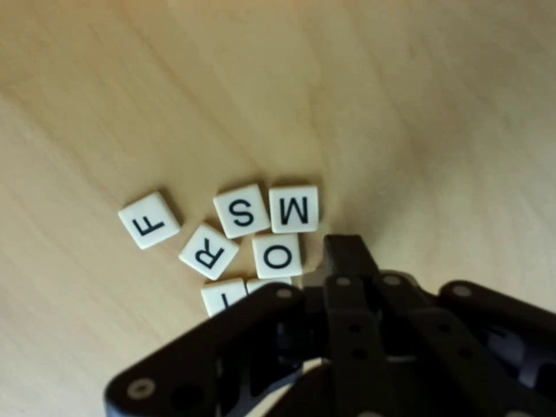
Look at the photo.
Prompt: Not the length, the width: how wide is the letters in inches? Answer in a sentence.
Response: To grasp the letters, the gripper must open about 0.7 in.

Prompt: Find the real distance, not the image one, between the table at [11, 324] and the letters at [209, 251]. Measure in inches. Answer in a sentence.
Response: Between the table and the letters, the distance is 4.0 in.

